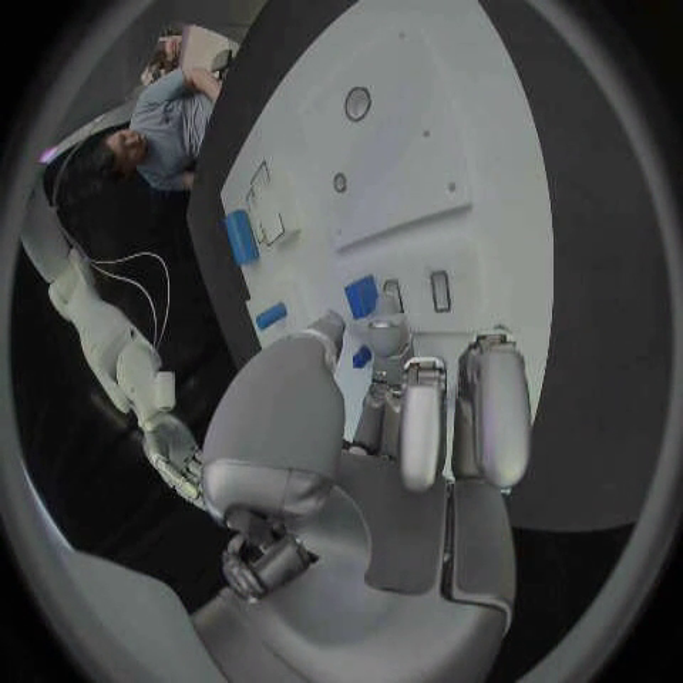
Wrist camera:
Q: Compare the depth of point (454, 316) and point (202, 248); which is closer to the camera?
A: point (454, 316)
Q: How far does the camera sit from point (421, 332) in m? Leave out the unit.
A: 0.143
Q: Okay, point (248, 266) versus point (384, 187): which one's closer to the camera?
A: point (384, 187)
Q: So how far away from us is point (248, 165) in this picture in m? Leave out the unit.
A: 0.191
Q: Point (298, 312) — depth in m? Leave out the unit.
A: 0.231
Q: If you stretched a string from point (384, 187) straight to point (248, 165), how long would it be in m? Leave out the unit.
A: 0.193
